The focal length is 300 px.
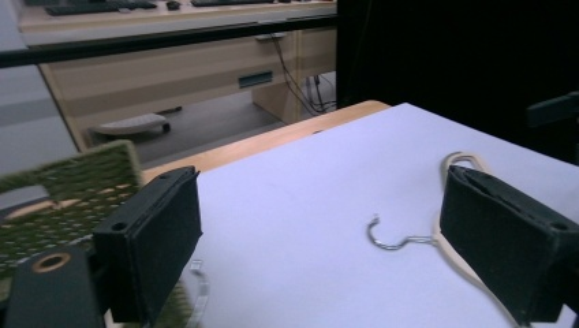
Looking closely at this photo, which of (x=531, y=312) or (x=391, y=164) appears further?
(x=391, y=164)

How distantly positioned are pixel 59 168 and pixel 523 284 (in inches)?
15.10

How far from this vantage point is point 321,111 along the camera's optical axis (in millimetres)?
2035

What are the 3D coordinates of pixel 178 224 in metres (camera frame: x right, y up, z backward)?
(-0.031, -0.017, -0.081)

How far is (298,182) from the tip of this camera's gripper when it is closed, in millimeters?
357

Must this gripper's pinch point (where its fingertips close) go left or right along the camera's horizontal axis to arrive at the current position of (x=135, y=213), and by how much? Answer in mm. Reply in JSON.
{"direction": "left", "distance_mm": 45}

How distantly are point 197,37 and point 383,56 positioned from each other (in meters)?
0.83

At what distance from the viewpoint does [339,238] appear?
37.2 cm

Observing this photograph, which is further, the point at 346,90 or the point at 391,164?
the point at 346,90

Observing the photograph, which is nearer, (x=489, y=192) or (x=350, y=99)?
(x=489, y=192)

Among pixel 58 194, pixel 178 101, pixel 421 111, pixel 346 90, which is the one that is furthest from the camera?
pixel 346 90

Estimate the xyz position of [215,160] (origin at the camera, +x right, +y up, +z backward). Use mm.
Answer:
(-141, 7, -558)

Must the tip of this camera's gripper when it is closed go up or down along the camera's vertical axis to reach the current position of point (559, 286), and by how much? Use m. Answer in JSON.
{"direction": "down", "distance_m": 0.018}

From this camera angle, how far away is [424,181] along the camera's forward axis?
469mm

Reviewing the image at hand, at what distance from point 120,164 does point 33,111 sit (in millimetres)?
1111

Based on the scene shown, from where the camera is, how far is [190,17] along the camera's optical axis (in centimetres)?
127.1

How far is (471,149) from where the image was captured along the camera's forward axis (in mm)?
550

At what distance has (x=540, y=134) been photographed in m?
0.89

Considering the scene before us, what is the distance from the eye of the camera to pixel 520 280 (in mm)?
66

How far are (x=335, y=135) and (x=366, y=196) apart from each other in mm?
191

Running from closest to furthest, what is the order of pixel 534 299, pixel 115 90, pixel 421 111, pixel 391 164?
pixel 534 299 < pixel 391 164 < pixel 421 111 < pixel 115 90

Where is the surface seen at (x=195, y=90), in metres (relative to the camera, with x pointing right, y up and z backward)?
(-0.470, 0.367, -1.481)

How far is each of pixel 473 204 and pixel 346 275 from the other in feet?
0.89

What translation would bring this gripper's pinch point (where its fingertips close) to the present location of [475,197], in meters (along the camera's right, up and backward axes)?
(0.040, -0.001, 0.035)

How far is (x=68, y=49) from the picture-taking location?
87.4 centimetres

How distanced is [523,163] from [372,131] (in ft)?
0.87

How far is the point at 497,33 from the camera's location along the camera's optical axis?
90.7 centimetres
